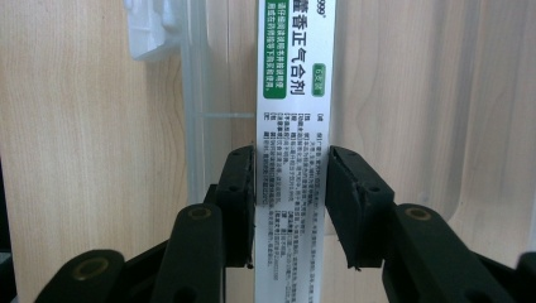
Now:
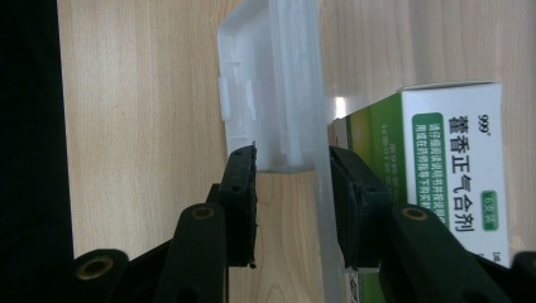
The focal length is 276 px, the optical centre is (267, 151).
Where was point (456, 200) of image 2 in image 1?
[293, 68]
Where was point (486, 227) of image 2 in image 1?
[314, 93]
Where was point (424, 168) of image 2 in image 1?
[271, 40]
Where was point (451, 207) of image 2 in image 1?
[289, 74]
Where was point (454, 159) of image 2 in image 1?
[294, 34]
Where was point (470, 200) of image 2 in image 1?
[304, 69]
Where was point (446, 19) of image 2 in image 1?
out of view
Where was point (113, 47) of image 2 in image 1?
out of view
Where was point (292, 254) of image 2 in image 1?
[208, 159]
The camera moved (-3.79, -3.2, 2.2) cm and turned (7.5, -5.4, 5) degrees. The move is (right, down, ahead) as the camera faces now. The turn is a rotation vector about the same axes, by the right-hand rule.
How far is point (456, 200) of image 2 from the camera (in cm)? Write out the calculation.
Match in image 1: (293, 68)
Lens distortion: small
Without the rotation = (293, 68) rotated by (-7.5, 5.4, -5) degrees = (313, 102)
Shift in x = 313 - 456 = -143 px
Pixels from centre = 313 - 267 = 46 px
Depth = (focal length * move right - pixels from centre * move ahead) / shift = (276 * (-3.79) - 46 * 2.2) / (-143) = (-1046.04 - 101.2) / (-143) = -1147.24 / (-143) = 8.0 cm
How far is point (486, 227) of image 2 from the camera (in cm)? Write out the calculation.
Match in image 1: (314, 93)
Lens distortion: small
Without the rotation = (314, 93) rotated by (-7.5, 5.4, -5) degrees = (336, 124)
Shift in x = 336 - 486 = -150 px
Pixels from centre = 336 - 267 = 69 px
Depth = (focal length * move right - pixels from centre * move ahead) / shift = (276 * (-3.79) - 69 * 2.2) / (-150) = (-1046.04 - 151.8) / (-150) = -1197.84 / (-150) = 8.0 cm
